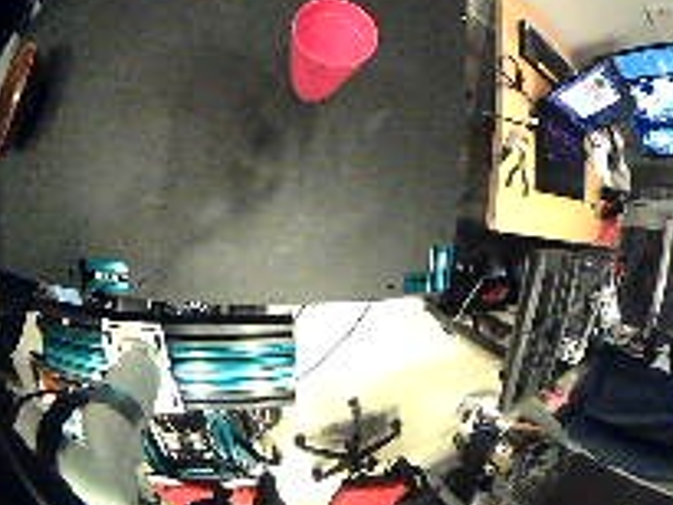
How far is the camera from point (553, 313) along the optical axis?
18.72 inches

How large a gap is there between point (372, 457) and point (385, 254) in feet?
5.876

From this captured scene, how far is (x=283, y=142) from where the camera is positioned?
12.85 inches

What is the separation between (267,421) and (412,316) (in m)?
0.963

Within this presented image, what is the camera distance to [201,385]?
43.7 centimetres

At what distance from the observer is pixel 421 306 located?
57.06 inches

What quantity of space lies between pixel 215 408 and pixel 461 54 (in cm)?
87.2

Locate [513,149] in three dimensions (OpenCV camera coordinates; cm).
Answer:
(37.2, -22.4, 41.9)

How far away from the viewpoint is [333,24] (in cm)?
21.4

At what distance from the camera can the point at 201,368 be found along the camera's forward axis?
1.421ft

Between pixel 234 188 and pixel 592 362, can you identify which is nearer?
pixel 234 188

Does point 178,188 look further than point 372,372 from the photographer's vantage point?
No

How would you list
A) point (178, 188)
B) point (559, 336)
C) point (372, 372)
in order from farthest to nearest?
point (372, 372) → point (559, 336) → point (178, 188)

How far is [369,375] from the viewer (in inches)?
56.03

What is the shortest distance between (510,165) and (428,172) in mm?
248

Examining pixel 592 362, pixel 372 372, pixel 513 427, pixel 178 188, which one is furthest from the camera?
pixel 513 427

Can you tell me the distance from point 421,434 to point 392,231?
6.648 feet

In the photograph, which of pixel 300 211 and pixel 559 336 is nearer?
pixel 300 211

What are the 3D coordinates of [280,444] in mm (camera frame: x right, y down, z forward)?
(-398, 1147, 1316)

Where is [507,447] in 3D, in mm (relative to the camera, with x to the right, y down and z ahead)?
(1348, 1787, 1506)

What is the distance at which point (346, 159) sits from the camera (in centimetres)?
35.1

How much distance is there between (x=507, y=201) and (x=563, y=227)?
12.33 inches

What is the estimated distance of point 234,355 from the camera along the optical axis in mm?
449
